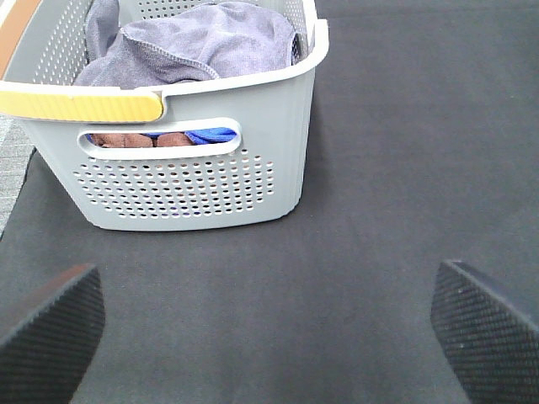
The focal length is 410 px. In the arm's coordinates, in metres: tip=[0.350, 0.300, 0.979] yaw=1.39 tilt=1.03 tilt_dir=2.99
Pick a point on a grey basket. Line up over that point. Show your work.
Grey basket: at (244, 83)
Where the gripper would land: below the image
Gap right in the image ≈ -0.017 m
Gap up in the image ≈ 0.176 m
Image right, in the arm's axes = (cos(yaw), sin(yaw)) = (cos(1.39), sin(1.39)) = (0.180, 0.984)
Image up, in the arm's axes = (-sin(yaw), cos(yaw)) = (-0.984, 0.180)
Move = gap right × image right + gap up × image up = -0.017 × (0.180, 0.984) + 0.176 × (-0.984, 0.180) = (-0.176, 0.015) m
Target = tip + move = (0.350, 0.300) + (-0.176, 0.015) = (0.174, 0.315) m
Length of the move = √((-0.176)² + 0.015²) = 0.177 m
Lined up before moving (within 0.02 m)? 0.177 ≥ 0.02, so no
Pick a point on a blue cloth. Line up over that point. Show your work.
Blue cloth: at (210, 135)
Where the gripper would land: below the image
Gap right in the image ≈ -0.062 m
Gap up in the image ≈ 0.247 m
Image right, in the arm's axes = (cos(yaw), sin(yaw)) = (cos(1.39), sin(1.39)) = (0.180, 0.984)
Image up, in the arm's axes = (-sin(yaw), cos(yaw)) = (-0.984, 0.180)
Move = gap right × image right + gap up × image up = -0.062 × (0.180, 0.984) + 0.247 × (-0.984, 0.180) = (-0.254, -0.017) m
Target = tip + move = (0.350, 0.300) + (-0.254, -0.017) = (0.096, 0.283) m
Length of the move = √((-0.254)² + (-0.017)²) = 0.255 m
Lined up before moving (within 0.02 m)? 0.255 ≥ 0.02, so no
